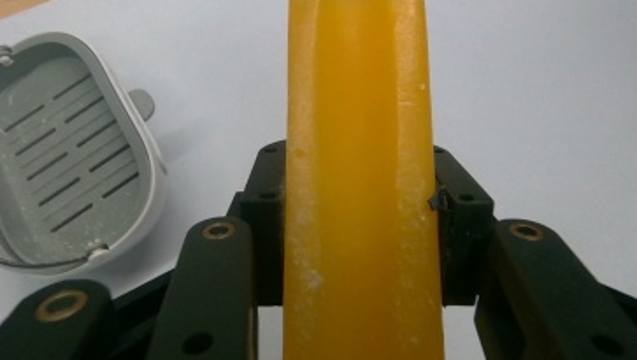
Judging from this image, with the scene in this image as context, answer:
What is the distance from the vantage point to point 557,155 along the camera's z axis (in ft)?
0.895

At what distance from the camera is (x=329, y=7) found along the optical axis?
92mm

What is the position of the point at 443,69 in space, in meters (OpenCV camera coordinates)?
(0.094, -0.083, 0.285)

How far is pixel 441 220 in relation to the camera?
8.2 cm

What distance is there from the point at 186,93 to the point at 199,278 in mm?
219

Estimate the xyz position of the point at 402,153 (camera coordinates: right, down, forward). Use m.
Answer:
(0.019, -0.006, 0.084)

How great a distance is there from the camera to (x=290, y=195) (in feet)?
0.271

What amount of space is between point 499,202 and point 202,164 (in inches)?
7.80

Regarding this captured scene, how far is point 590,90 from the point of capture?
294 millimetres

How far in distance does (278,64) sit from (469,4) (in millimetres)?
169

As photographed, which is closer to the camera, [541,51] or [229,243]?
[229,243]

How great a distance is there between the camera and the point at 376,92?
0.087 metres

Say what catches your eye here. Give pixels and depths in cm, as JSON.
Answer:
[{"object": "grey slotted soap dish", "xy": [51, 155], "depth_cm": 20.0}]

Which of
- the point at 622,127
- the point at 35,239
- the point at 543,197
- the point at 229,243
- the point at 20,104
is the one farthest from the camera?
the point at 622,127

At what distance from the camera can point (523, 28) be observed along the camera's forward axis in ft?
1.005

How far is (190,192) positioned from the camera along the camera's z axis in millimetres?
236

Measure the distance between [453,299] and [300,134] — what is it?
0.167ft

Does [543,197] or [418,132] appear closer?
[418,132]
